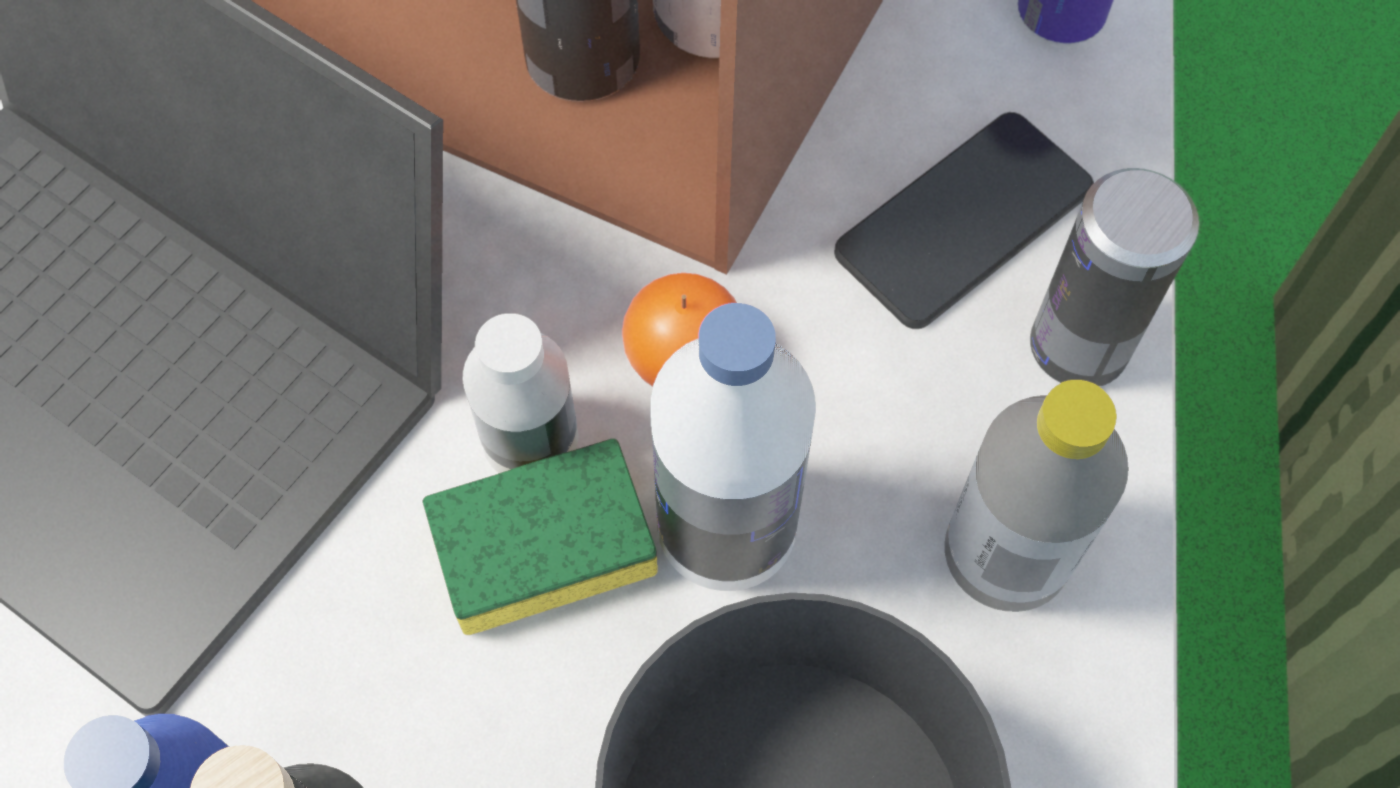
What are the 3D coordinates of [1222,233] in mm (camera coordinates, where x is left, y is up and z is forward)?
(-583, 179, 1767)

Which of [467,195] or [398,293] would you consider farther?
[467,195]

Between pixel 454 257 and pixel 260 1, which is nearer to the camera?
pixel 454 257

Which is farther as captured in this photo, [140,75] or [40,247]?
[40,247]

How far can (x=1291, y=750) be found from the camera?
1.513 metres

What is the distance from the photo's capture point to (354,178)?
721 millimetres

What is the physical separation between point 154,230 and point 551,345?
256 millimetres

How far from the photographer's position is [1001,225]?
34.00 inches

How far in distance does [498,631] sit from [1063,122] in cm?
42.9

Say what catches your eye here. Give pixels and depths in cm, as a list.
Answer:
- laptop (196, 317): 83.2 cm
- phone (962, 219): 86.5 cm

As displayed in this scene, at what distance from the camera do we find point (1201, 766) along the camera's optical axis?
1.510m

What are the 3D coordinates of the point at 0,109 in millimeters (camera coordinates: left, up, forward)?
(393, 160, 890)

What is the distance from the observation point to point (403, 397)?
2.667 feet

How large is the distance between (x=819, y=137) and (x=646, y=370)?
19.4 cm

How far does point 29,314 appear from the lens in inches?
32.75

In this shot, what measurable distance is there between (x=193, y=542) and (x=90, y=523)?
5.3 centimetres

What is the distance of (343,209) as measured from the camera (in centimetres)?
74.4

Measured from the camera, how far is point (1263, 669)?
155.1 centimetres
